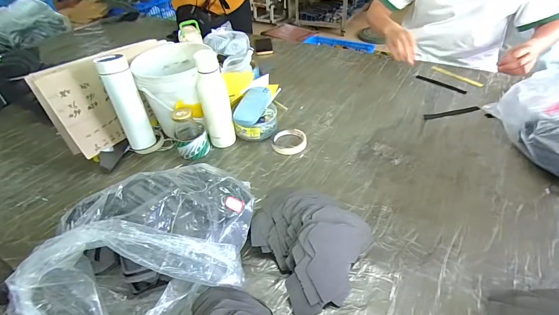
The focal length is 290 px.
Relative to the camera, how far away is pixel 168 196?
0.438 metres

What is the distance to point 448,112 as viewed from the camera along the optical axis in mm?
790

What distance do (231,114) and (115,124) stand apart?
0.316 m

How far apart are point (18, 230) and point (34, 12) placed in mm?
2059

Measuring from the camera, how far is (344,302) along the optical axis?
45.6cm

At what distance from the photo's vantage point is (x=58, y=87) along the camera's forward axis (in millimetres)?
664

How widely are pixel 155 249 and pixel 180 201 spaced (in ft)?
0.245

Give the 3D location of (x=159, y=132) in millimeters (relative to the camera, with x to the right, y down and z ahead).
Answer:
(-342, -71, 825)

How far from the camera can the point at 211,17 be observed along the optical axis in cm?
138.4

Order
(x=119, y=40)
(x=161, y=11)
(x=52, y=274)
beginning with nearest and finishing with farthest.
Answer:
(x=52, y=274)
(x=119, y=40)
(x=161, y=11)

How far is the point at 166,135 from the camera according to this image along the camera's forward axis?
0.830 meters

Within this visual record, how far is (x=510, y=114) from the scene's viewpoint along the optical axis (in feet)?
2.224

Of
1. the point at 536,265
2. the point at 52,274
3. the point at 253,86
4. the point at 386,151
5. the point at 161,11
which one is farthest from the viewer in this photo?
the point at 161,11

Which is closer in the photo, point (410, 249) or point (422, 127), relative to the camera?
point (410, 249)

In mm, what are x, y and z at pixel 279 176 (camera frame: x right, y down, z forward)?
(1, 45, 685)

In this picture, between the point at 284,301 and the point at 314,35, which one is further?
the point at 314,35

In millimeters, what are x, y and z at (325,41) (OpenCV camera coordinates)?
(282, -717, 1795)

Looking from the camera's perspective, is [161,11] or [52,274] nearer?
[52,274]

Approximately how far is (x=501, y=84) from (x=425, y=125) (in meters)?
0.315

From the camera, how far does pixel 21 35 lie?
5.211 feet

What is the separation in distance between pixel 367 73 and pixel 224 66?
0.493m

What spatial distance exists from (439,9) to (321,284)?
0.913m

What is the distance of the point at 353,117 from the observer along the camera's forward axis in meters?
0.828
